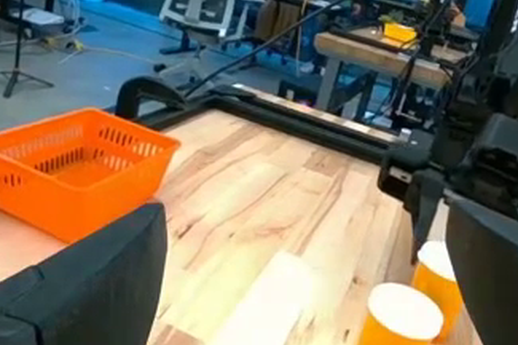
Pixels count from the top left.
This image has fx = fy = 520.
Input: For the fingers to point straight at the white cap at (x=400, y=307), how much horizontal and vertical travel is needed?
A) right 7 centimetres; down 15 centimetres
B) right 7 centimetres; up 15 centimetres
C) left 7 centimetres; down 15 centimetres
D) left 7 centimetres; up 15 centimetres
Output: A
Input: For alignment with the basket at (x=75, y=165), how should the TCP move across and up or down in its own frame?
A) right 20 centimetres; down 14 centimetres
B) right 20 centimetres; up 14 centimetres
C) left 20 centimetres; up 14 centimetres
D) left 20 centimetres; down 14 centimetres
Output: D
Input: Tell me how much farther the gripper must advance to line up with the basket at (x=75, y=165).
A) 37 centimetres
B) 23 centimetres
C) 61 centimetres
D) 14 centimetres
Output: A
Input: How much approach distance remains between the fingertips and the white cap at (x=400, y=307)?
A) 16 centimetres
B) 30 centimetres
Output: A
